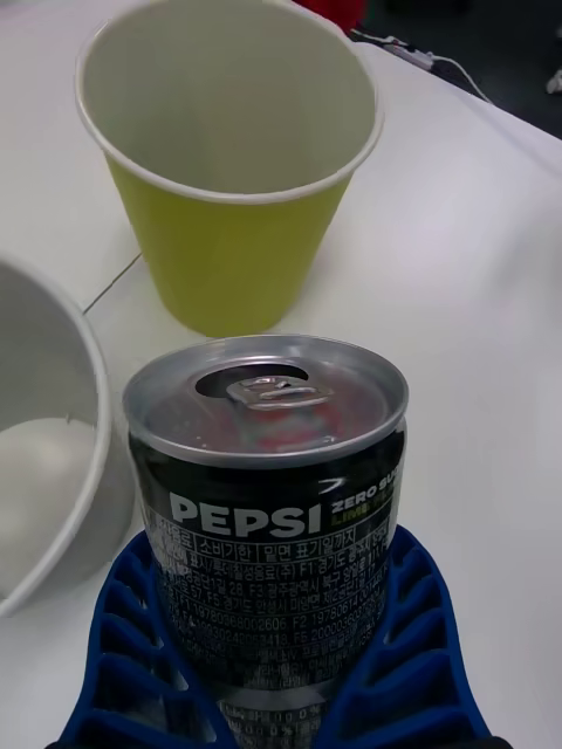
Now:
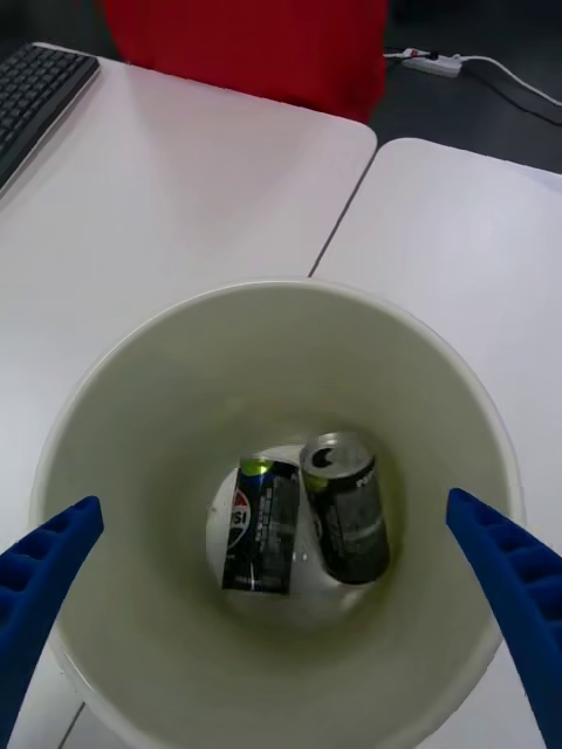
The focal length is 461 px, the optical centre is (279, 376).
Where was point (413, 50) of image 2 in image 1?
[395, 39]
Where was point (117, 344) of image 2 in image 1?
[144, 1]
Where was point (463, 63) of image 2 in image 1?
[434, 62]
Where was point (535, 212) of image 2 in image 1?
[452, 114]
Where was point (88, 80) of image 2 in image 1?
out of view
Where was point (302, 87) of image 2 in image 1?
out of view
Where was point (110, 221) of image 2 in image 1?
hidden
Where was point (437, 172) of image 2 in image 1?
[386, 71]
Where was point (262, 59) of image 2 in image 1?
out of view
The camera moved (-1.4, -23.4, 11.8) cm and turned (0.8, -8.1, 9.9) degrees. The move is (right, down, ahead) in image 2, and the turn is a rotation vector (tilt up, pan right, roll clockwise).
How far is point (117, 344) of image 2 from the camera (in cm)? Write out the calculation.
Same point in image 1: (144, 1)
Lens distortion: too large to triangulate
Depth by eye ≈ 22.9 cm
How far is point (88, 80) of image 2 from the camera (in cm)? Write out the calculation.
Same point in image 1: out of view, so can't triangulate
Depth by eye ≈ 67.4 cm
